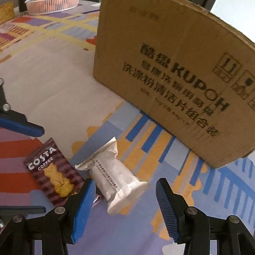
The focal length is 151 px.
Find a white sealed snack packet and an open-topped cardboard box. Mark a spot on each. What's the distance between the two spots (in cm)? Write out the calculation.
White sealed snack packet: at (116, 178), depth ≈ 13.7 cm
Open-topped cardboard box: at (185, 75), depth ≈ 12.7 cm
Difference in the image plane ≈ 11.7 cm
Depth difference = 13.7 − 12.7 = 1.0 cm
Total distance = √(difference in the image plane² + depth difference²) = √(11.7² + 1.0²) = 11.7 cm
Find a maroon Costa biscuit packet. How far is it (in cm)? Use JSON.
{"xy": [55, 171], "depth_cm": 14.5}
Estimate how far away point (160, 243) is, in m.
0.137
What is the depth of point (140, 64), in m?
0.150
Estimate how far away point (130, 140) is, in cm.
18.8
